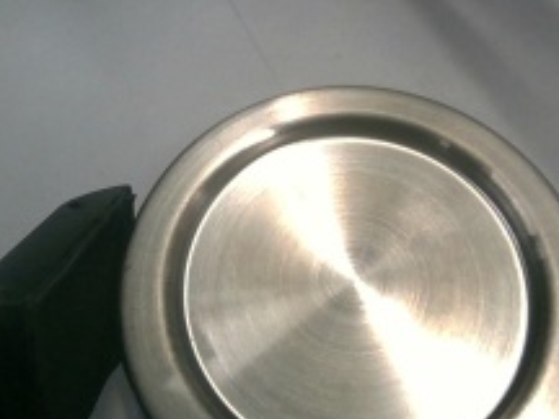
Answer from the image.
Q: What distance is pixel 257,288 from the camera at in mm?
A: It's about 77 millimetres away.
Q: Depth reading at pixel 363,283 in mm?
A: I'd say 76 millimetres.
Q: How far is pixel 257,288 away from pixel 27,213 in mm?
A: roughly 62 millimetres
Q: Identify the one closer to the camera: pixel 371,360 or pixel 53,125.
A: That would be pixel 371,360.
Q: Is pixel 27,213 further away from the camera than pixel 456,278? Yes or no?
A: yes
Q: is the camera less than 100 millimetres away from pixel 309,412
Yes or no?
A: yes
